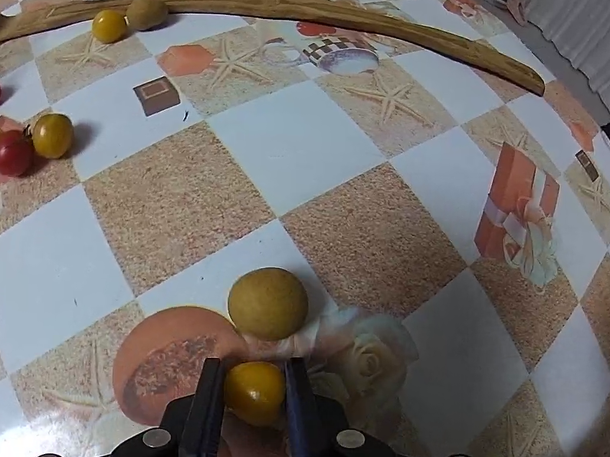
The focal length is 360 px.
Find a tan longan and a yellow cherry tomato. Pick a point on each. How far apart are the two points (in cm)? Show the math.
Tan longan: at (267, 303), depth ≈ 11.8 cm
Yellow cherry tomato: at (255, 393), depth ≈ 11.1 cm
Offset across the image ≈ 2.9 cm
Depth offset = 11.8 - 11.1 = 0.7 cm
Straight-line distance = sqrt(offset across the image^2 + depth offset^2) = sqrt(2.9^2 + 0.7^2) = 3.0 cm
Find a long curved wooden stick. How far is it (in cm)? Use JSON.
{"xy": [311, 10], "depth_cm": 19.0}
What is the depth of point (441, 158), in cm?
16.8
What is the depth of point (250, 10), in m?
0.191
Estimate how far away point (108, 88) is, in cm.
17.0
